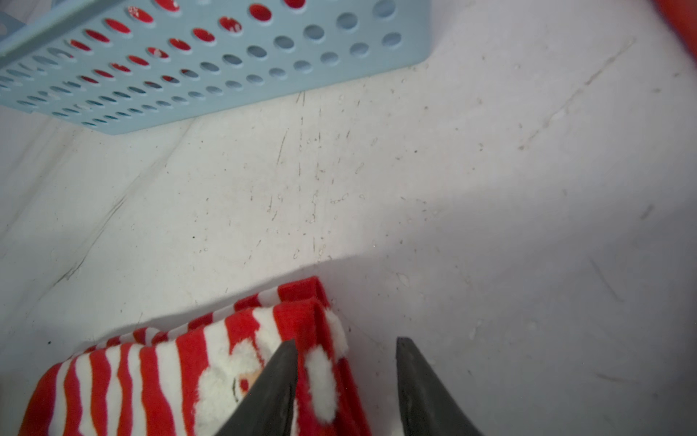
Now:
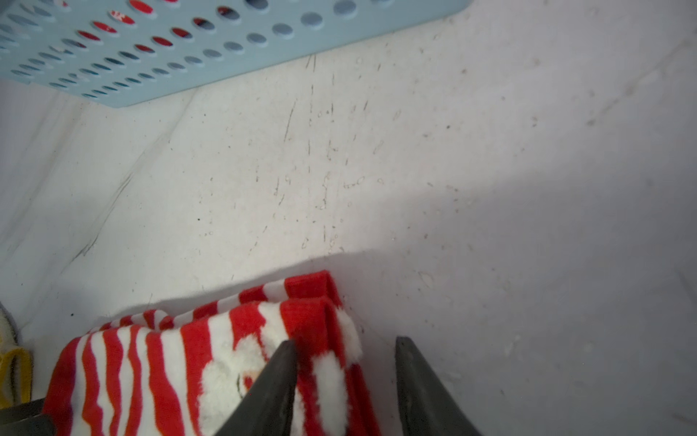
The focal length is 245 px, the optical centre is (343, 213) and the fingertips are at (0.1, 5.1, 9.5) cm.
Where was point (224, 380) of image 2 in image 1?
[220, 386]
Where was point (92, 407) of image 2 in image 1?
[72, 434]
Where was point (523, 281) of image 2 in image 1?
[480, 275]
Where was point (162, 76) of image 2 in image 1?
[164, 108]
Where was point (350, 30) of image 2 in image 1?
[334, 74]
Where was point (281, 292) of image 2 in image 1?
[274, 298]
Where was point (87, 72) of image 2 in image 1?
[92, 103]
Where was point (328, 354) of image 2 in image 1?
[317, 348]
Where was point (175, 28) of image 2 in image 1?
[184, 70]
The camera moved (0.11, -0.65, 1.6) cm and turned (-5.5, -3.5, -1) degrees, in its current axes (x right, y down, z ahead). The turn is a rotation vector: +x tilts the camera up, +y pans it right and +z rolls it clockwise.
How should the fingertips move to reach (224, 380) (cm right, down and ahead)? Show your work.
Same point in image 1: (220, 386)
Lens distortion: small
Without the rotation = (220, 386) rotated by (5.5, 3.5, 1) degrees = (242, 347)
Disparity in y = 347 − 380 = -33 px
Pixels from centre = 347 − 213 = 134 px
Depth = (focal length × move down − pixels from centre × move ahead) ÷ disparity = (245 × (-0.65) − 134 × 1.6) ÷ (-33) = (-159.25 − 214.4) ÷ (-33) = -373.65 ÷ (-33) = 11.3 cm
Right of the camera ≈ -5.5 cm
Down from the camera ≈ 7.2 cm
From the fingertips = (right, down, depth) − fingertips = (-5.5, 7.2, 11.3) − (0.1, 5.1, 9.5) = (-5.6, 2.1, 1.8) cm
Between the fingers? no
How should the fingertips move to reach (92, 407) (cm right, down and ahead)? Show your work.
Same point in image 1: (72, 434)
Lens distortion: small
Without the rotation = (72, 434) rotated by (5.5, 3.5, 1) degrees = (118, 380)
Disparity in y = 380 − 407 = -27 px
Pixels from centre = 380 − 213 = 167 px
Depth = (focal length × move down − pixels from centre × move ahead) ÷ disparity = (245 × (-0.65) − 167 × 1.6) ÷ (-27) = (-159.25 − 267.2) ÷ (-27) = -426.45 ÷ (-27) = 15.8 cm
Right of the camera ≈ -16.3 cm
Down from the camera ≈ 11.7 cm
From the fingertips = (right, down, depth) − fingertips = (-16.3, 11.7, 15.8) − (0.1, 5.1, 9.5) = (-16.4, 6.6, 6.3) cm
Between the fingers? no
